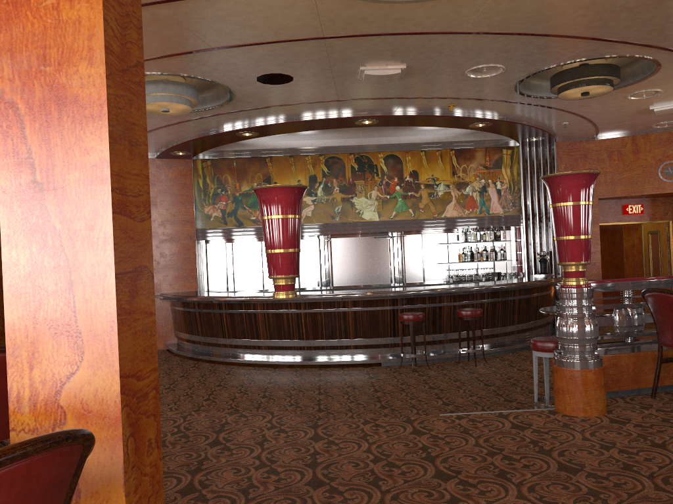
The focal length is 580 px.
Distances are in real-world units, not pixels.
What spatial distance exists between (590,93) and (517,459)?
5618 mm

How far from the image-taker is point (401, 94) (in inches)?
296

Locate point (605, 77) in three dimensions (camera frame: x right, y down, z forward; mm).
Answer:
(3177, -2156, 6880)

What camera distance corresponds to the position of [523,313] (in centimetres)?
915

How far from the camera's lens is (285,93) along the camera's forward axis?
7.22 metres

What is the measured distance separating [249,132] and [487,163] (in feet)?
15.8

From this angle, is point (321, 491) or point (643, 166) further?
point (643, 166)

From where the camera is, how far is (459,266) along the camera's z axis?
11.4 meters

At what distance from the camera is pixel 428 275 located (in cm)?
1141

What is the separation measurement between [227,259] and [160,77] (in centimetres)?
488

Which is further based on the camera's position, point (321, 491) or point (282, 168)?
point (282, 168)

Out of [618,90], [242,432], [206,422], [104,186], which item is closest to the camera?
[104,186]

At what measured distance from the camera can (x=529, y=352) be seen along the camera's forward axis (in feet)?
28.5

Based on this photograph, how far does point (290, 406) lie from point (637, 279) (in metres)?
3.51

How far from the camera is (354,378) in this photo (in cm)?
739

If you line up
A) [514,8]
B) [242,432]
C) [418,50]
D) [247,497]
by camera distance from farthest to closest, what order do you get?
[418,50], [514,8], [242,432], [247,497]

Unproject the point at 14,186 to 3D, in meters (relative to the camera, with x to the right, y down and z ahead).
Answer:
(-0.92, -0.21, 1.67)

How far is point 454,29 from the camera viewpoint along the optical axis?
543 cm

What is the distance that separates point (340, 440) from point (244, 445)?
590 millimetres

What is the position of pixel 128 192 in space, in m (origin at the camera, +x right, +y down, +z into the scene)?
(-0.62, -0.20, 1.74)

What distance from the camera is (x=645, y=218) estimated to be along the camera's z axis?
11.5 m

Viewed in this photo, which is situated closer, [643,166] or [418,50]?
[418,50]

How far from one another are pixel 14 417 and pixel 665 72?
7791 mm
